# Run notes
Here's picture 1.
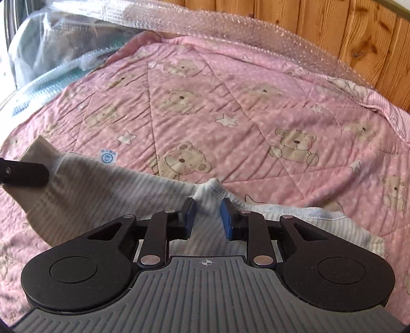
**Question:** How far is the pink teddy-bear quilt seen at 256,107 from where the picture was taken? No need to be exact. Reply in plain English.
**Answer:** The pink teddy-bear quilt seen at 256,107 has a depth from the camera of 256 mm.

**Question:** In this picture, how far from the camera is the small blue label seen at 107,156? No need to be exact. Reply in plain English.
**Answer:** The distance from the camera to the small blue label seen at 107,156 is 214 mm.

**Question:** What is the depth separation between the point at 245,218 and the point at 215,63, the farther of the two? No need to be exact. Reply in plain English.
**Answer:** Seen from the camera, the point at 215,63 lies further off than the point at 245,218 by about 250 mm.

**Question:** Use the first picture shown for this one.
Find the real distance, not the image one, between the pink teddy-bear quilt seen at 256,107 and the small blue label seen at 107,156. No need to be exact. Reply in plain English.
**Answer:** The distance from the pink teddy-bear quilt seen at 256,107 to the small blue label seen at 107,156 is 209 mm.

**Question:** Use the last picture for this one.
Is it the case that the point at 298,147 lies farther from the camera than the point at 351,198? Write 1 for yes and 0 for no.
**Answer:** 1

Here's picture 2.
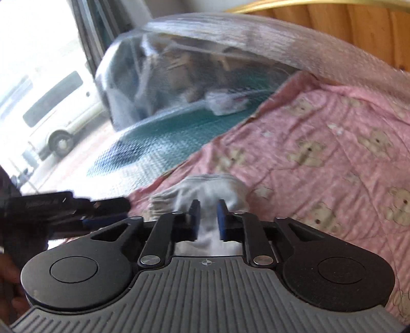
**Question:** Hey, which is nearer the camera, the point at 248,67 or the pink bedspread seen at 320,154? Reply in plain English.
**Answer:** For the point at 248,67 versus the pink bedspread seen at 320,154, closer to the camera is the pink bedspread seen at 320,154.

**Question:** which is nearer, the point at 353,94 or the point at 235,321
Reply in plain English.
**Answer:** Between the point at 235,321 and the point at 353,94, the nearer to the camera turns out to be the point at 235,321.

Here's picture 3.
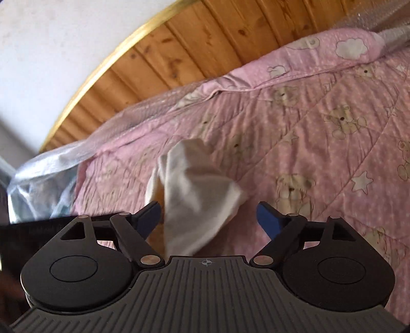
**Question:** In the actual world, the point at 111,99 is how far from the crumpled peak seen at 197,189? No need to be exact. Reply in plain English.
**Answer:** The real-world distance between the point at 111,99 and the crumpled peak seen at 197,189 is approximately 419 mm.

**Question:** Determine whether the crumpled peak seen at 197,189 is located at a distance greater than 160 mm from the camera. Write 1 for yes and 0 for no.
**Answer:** 1

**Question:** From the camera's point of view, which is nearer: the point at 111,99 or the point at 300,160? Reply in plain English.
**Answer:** From the camera's viewpoint, the closer of the point at 111,99 and the point at 300,160 is the point at 300,160.

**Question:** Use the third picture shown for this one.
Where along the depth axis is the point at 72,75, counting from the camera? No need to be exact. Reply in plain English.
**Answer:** The range from the camera to the point at 72,75 is 396 mm.

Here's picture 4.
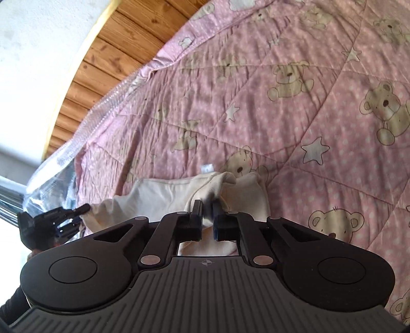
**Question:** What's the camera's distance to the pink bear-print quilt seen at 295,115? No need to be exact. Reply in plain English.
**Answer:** The pink bear-print quilt seen at 295,115 has a depth from the camera of 181 mm.

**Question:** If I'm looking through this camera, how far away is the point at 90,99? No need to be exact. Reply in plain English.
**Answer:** The scene depth at the point at 90,99 is 535 mm.

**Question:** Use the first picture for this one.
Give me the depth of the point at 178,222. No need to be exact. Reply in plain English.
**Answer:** Relative to the camera, the point at 178,222 sits at a depth of 91 mm.

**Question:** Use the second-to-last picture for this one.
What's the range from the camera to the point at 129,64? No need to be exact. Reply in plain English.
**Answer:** The depth of the point at 129,64 is 383 mm.

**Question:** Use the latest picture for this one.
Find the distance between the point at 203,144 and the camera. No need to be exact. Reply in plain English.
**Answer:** The point at 203,144 appears at a camera distance of 259 mm.

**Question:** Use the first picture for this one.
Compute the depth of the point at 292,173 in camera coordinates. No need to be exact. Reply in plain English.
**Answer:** The range from the camera to the point at 292,173 is 190 mm.

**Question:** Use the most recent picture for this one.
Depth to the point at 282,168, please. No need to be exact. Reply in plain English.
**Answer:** The point at 282,168 lies at roughly 175 mm from the camera.

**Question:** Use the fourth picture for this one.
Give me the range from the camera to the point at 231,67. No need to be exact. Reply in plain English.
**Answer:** The depth of the point at 231,67 is 272 mm.

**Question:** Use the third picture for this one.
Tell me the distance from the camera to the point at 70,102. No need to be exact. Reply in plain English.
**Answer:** The image puts the point at 70,102 at a depth of 464 mm.

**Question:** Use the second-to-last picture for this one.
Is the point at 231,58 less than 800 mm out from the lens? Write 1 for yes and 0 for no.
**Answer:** 1

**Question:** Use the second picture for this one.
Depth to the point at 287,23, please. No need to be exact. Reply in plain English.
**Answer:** Measured from the camera, the point at 287,23 is 252 mm away.

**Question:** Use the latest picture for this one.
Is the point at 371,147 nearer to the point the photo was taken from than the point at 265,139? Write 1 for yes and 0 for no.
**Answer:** 1

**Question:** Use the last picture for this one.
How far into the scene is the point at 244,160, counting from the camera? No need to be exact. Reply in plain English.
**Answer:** As far as I can tell, the point at 244,160 is 207 mm from the camera.

